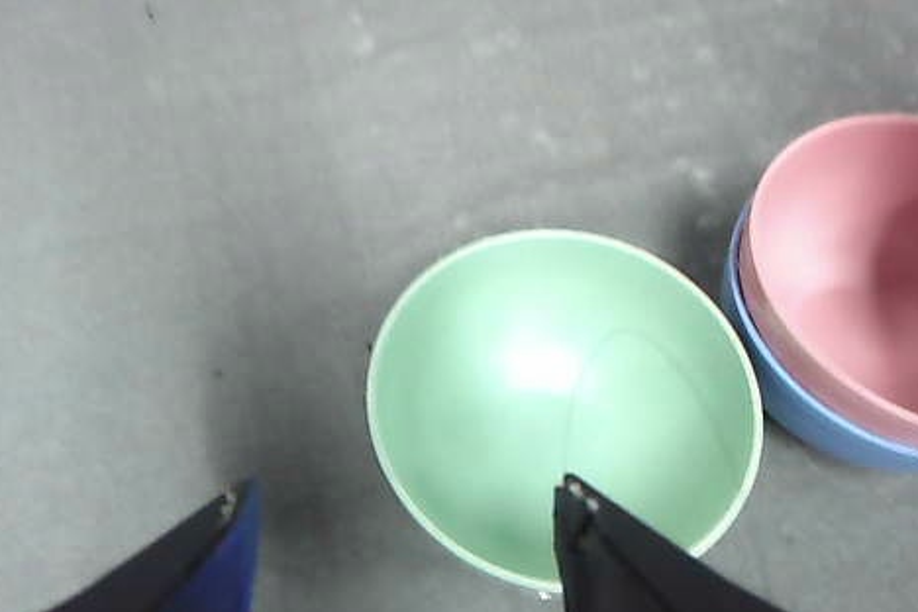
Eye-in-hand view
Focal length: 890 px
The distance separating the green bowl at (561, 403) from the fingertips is 28.7 cm.
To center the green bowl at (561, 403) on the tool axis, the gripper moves 7.1 cm right and 10.5 cm down.
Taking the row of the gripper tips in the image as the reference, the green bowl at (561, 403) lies above it.
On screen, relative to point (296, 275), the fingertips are lower.
